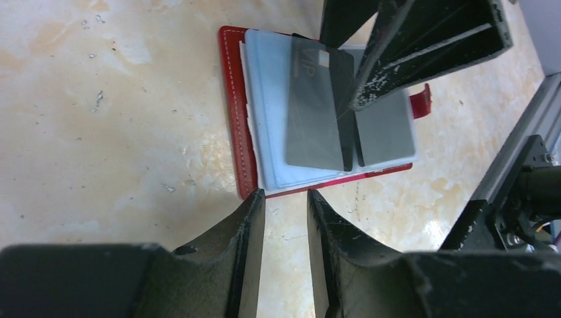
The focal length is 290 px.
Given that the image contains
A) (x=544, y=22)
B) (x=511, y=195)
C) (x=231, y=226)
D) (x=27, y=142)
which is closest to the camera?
(x=231, y=226)

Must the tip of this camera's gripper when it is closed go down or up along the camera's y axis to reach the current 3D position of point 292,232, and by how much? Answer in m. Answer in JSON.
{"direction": "down", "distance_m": 0.027}

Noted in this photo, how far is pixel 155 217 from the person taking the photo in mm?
139

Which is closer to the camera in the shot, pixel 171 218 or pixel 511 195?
pixel 171 218

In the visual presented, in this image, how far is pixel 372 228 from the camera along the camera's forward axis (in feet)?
0.71

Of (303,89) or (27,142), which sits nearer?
(27,142)

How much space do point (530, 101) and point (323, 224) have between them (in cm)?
52.2

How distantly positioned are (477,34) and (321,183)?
0.12 m

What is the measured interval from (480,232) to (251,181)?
268mm

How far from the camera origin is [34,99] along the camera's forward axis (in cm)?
12.0

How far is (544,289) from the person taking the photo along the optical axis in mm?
30

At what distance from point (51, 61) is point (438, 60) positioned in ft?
0.60

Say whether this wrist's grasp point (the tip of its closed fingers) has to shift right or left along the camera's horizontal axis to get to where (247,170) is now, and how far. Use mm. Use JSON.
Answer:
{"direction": "left", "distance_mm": 22}

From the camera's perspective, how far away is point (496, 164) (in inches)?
13.39

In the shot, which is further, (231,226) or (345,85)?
(345,85)

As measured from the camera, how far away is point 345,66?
20.5 cm

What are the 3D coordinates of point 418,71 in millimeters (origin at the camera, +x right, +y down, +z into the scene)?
(72, -47, 153)

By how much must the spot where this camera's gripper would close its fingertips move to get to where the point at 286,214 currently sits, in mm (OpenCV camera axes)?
(1, 15, 29)

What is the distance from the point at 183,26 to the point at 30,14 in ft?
0.21

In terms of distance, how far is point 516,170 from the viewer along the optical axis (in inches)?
13.70

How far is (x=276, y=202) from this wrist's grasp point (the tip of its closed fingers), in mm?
28

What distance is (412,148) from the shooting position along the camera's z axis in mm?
231

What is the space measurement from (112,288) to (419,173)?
265 mm

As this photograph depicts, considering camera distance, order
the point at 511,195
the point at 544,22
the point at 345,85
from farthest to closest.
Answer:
1. the point at 544,22
2. the point at 511,195
3. the point at 345,85

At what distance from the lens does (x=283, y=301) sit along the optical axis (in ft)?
0.56

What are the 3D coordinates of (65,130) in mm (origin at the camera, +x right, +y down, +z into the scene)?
(-97, -13, 125)

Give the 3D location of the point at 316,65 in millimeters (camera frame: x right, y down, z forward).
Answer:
(21, -63, 191)
